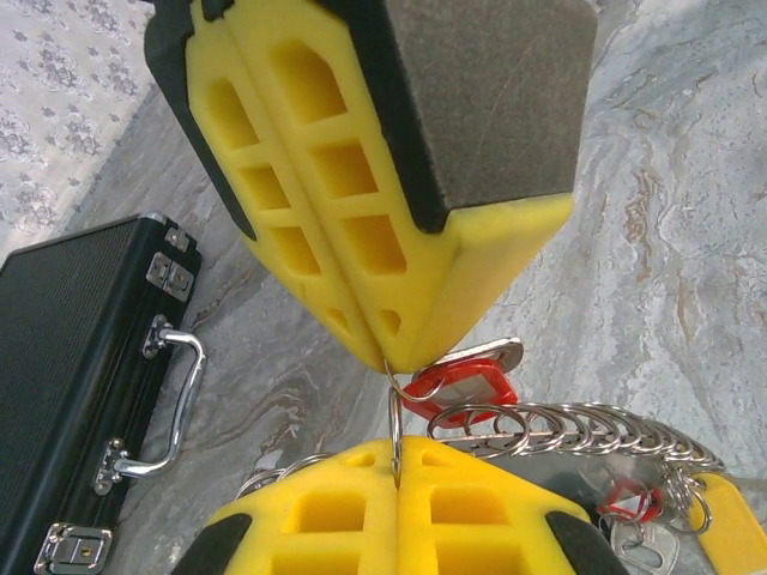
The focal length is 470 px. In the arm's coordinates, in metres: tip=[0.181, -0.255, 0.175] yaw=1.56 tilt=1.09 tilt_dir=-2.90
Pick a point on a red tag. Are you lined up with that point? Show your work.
Red tag: at (475, 380)
Where the gripper would land if it went straight down: (545, 542)
Gap right in the image ≈ 0.017 m, after correcting for the viewing angle (in raw pixels, the point is left of the landing spot)
Gap up in the image ≈ 0.017 m
Image right, in the arm's axes = (cos(yaw), sin(yaw)) = (cos(1.56), sin(1.56)) = (0.011, 1.000)
Image up, in the arm's axes = (-sin(yaw), cos(yaw)) = (-1.000, 0.011)
Move = gap right · image right + gap up · image up = 0.017 · (0.011, 1.000) + 0.017 · (-1.000, 0.011) = (-0.017, 0.017) m
Goal = tip + move = (0.181, -0.255) + (-0.017, 0.017) = (0.164, -0.238) m
Distance to move = √((-0.017)² + 0.017²) = 0.024 m
Lined up (within 0.02 m)? 0.024 ≥ 0.02, so no
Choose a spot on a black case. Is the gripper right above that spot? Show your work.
Black case: at (84, 296)
Where the gripper would land if it went straight down: (545, 542)
Gap right in the image ≈ -0.301 m
Gap up in the image ≈ 0.169 m
Image right, in the arm's axes = (cos(yaw), sin(yaw)) = (cos(1.56), sin(1.56)) = (0.011, 1.000)
Image up, in the arm's axes = (-sin(yaw), cos(yaw)) = (-1.000, 0.011)
Move = gap right · image right + gap up · image up = -0.301 · (0.011, 1.000) + 0.169 · (-1.000, 0.011) = (-0.172, -0.299) m
Goal = tip + move = (0.181, -0.255) + (-0.172, -0.299) = (0.009, -0.554) m
Distance to move = √((-0.172)² + (-0.299)²) = 0.345 m
Lined up (within 0.02 m)? 0.345 ≥ 0.02, so no
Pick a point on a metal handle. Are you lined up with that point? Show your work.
Metal handle: at (118, 466)
Where the gripper would land if it went straight down: (545, 542)
Gap right in the image ≈ -0.260 m
Gap up in the image ≈ 0.049 m
Image right, in the arm's axes = (cos(yaw), sin(yaw)) = (cos(1.56), sin(1.56)) = (0.011, 1.000)
Image up, in the arm's axes = (-sin(yaw), cos(yaw)) = (-1.000, 0.011)
Move = gap right · image right + gap up · image up = -0.260 · (0.011, 1.000) + 0.049 · (-1.000, 0.011) = (-0.052, -0.259) m
Goal = tip + move = (0.181, -0.255) + (-0.052, -0.259) = (0.129, -0.514) m
Distance to move = √((-0.052)² + (-0.259)²) = 0.264 m
Lined up (within 0.02 m)? 0.264 ≥ 0.02, so no
